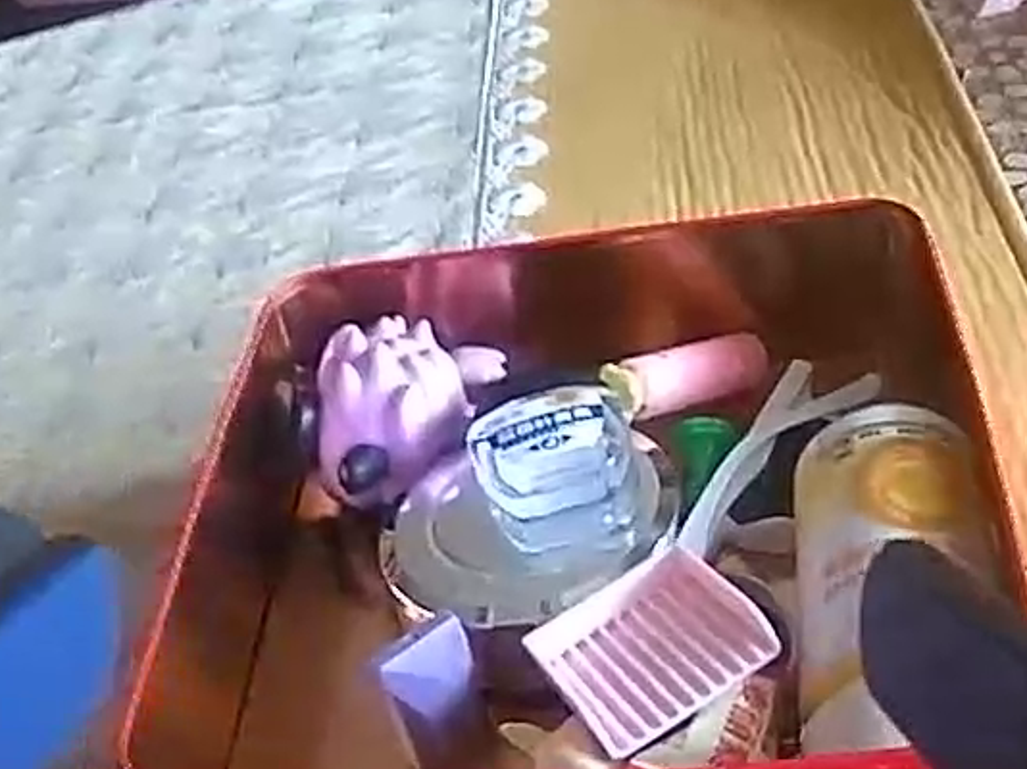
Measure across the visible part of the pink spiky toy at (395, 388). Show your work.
Actual size: about 5.4 cm
Endpoints: (340, 500), (429, 321)
Apparent size = sqrt((429 - 340)^2 + (500 - 321)^2) = 200 px
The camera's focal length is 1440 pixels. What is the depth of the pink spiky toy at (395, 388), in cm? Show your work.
Distance = focal length * actual size / apparent size = 1440 * 5.4 / 200 = 38.9 cm
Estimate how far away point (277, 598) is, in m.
0.365
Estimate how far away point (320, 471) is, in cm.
37.7
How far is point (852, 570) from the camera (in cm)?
28.3
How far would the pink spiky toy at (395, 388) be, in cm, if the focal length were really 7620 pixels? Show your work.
Distance = focal length * actual size / apparent size = 7620 * 5.4 / 200 = 205.7 cm
